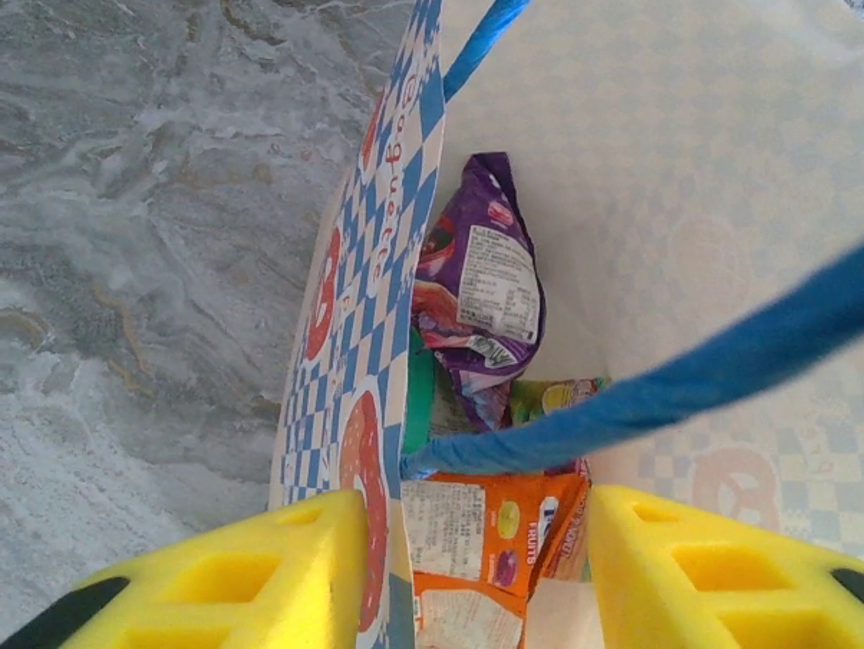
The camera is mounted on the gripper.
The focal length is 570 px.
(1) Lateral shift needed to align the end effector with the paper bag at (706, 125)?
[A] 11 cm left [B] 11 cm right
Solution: B
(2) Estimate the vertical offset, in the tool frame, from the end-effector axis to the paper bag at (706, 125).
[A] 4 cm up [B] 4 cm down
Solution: A
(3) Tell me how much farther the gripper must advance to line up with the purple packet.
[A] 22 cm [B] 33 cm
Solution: A
